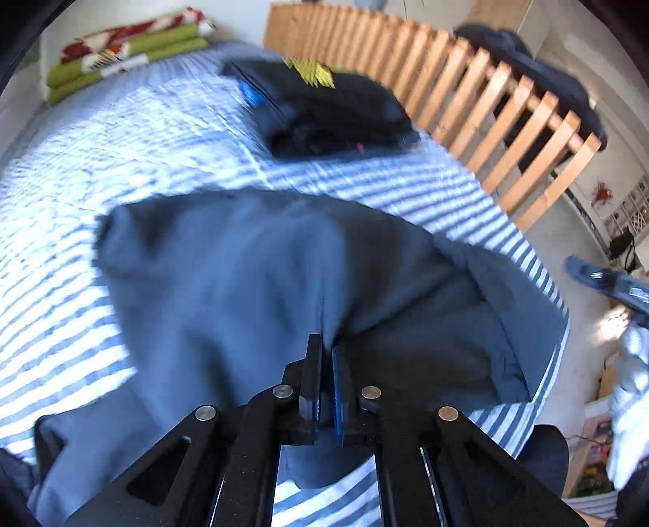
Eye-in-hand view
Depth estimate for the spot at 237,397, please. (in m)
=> around 0.115 meters
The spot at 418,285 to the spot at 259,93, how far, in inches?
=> around 9.9 inches
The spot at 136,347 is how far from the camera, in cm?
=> around 11.5 centimeters
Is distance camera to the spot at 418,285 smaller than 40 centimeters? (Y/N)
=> Y
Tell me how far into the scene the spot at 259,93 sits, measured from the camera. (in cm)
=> around 21.1 centimeters
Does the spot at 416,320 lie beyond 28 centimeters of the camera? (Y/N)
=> N
